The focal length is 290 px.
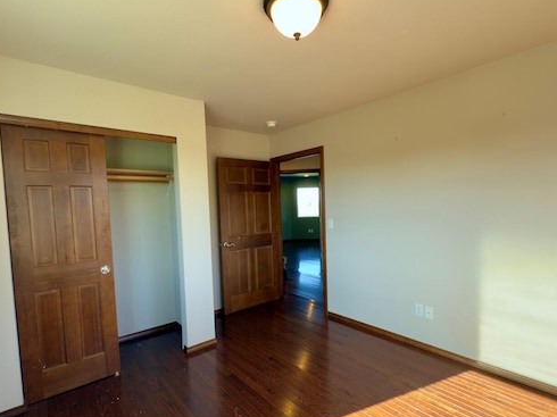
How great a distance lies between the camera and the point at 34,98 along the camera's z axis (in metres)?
2.22

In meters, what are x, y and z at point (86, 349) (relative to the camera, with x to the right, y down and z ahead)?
(-1.61, 1.20, 2.41)

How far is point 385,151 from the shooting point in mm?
3136

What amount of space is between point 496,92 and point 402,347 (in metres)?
2.46

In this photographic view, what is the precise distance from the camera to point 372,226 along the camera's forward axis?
326 cm

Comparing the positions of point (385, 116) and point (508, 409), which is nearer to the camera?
point (508, 409)

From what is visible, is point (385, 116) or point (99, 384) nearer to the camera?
point (99, 384)

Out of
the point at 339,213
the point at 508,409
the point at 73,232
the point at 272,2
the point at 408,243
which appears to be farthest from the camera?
the point at 339,213

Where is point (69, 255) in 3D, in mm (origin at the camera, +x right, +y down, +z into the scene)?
(-1686, 385, 2358)

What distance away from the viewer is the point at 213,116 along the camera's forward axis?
3584 mm

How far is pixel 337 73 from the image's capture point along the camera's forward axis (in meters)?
2.53

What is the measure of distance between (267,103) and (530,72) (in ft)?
7.41

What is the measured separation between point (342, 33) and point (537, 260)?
2203mm

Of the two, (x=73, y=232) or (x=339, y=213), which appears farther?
(x=339, y=213)

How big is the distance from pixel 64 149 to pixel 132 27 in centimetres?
115

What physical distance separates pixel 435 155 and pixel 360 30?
1.42m

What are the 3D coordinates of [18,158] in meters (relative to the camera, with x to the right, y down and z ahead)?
(-1.90, -0.36, 2.18)

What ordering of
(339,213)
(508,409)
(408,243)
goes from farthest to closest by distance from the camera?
(339,213), (408,243), (508,409)

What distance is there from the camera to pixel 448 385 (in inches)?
86.8

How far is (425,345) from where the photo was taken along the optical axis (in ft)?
9.04

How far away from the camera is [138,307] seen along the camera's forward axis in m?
3.24

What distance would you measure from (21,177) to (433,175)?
3.44 metres

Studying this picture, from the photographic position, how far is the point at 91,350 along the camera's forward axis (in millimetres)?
2428
